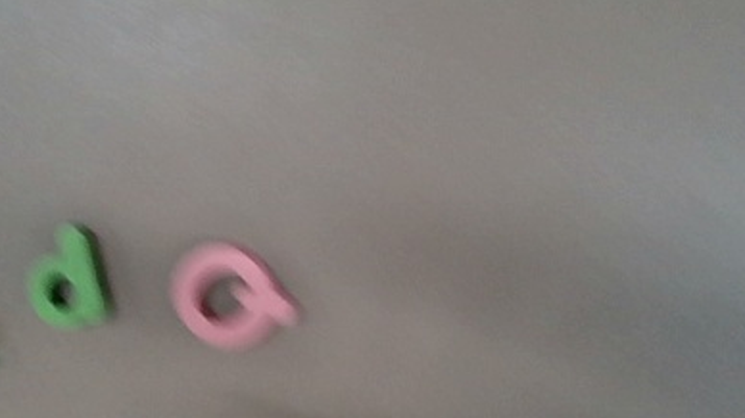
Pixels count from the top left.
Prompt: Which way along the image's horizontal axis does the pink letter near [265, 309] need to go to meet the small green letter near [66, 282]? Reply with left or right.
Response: left

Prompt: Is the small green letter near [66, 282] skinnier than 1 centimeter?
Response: Nope.

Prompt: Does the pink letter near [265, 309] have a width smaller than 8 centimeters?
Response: Yep.

